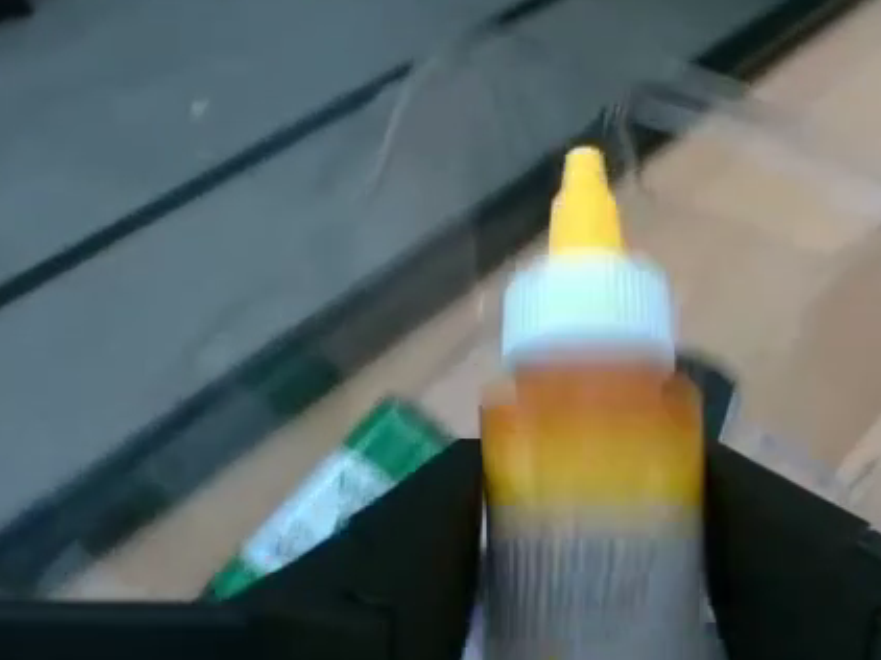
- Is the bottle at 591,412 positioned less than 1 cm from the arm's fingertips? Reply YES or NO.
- NO
